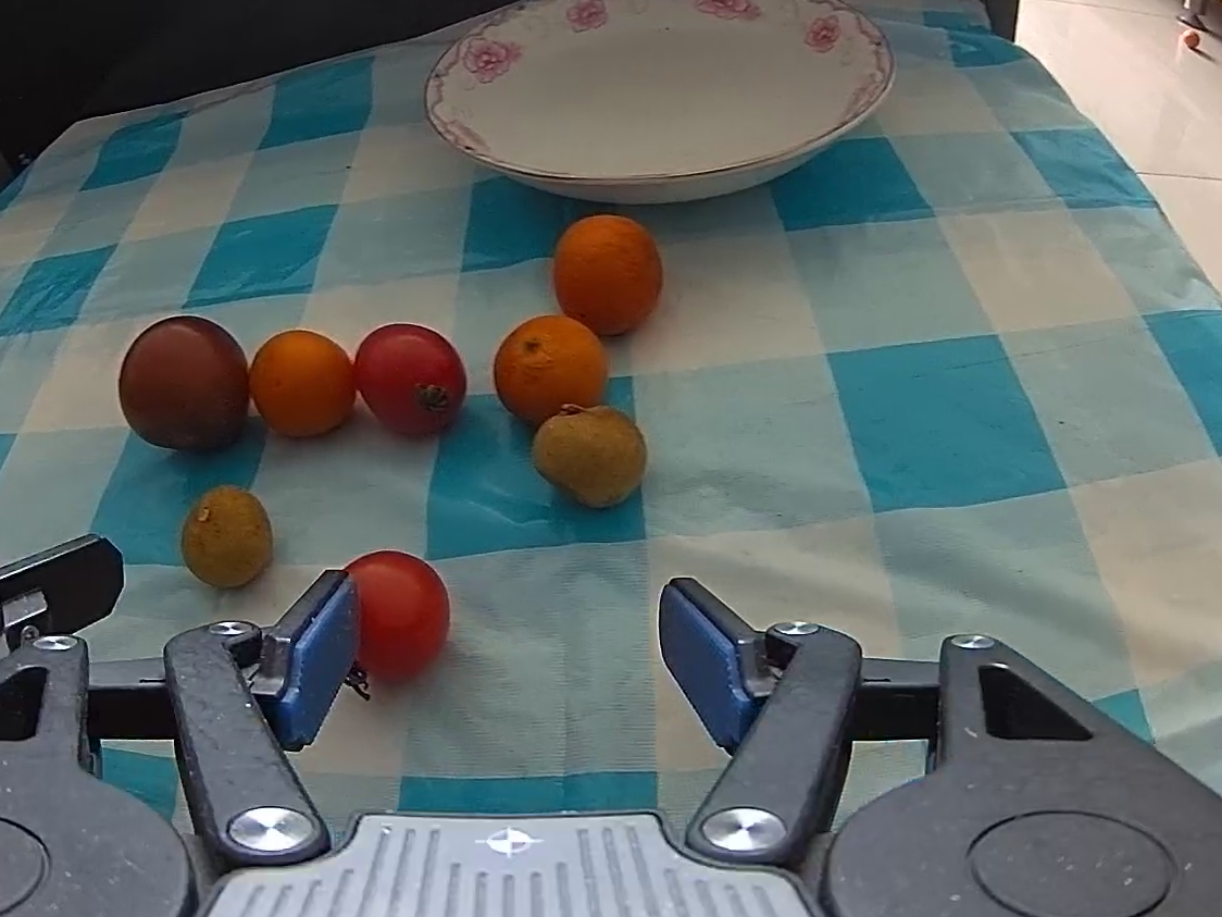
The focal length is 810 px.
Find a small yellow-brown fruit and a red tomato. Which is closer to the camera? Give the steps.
Small yellow-brown fruit: at (591, 453), depth ~ 18.6 cm
Red tomato: at (410, 373), depth ~ 21.7 cm
Compare the depths: 18.6 < 21.7
Answer: small yellow-brown fruit
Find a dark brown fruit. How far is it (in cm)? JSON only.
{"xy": [186, 373], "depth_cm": 22.2}
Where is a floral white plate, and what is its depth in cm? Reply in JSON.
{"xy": [682, 84], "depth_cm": 31.7}
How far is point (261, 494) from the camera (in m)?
0.223
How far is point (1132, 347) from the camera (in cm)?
19.0
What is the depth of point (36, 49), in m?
0.395
